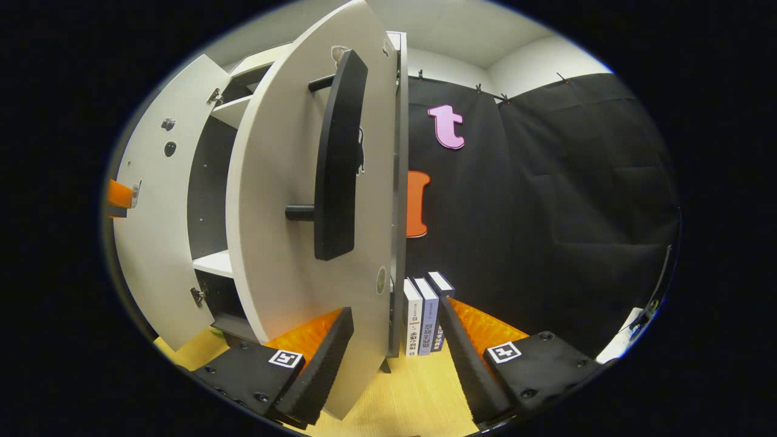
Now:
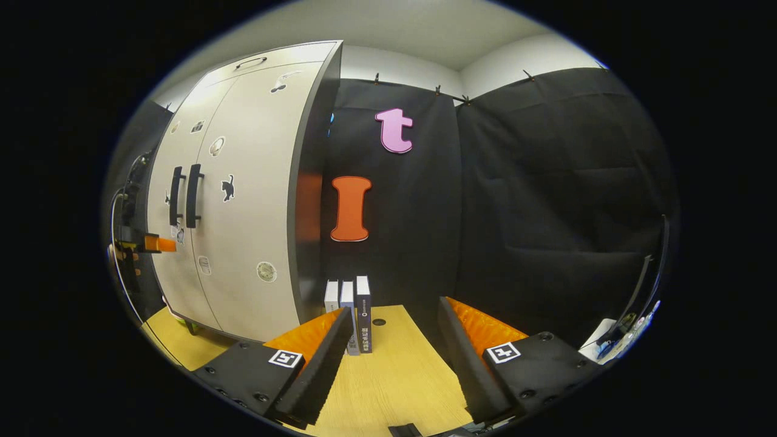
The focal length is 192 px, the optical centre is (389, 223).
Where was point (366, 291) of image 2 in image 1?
[448, 287]
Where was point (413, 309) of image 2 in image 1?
hidden
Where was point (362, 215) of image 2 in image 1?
[421, 210]
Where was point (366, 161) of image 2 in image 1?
[423, 156]
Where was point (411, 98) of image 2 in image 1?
[456, 95]
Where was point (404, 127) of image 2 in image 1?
[455, 124]
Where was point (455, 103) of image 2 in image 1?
[496, 101]
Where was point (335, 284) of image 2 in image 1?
[409, 281]
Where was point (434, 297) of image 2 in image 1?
[484, 294]
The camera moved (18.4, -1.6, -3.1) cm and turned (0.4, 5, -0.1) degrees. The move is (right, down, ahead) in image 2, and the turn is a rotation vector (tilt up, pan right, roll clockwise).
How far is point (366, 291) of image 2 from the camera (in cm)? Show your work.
Same point in image 1: (448, 287)
Lens distortion: too large to triangulate
Depth by eye ≈ 48.8 cm
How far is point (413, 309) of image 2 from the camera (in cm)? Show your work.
Same point in image 1: hidden, so can't triangulate
Depth by eye ≈ 90.4 cm
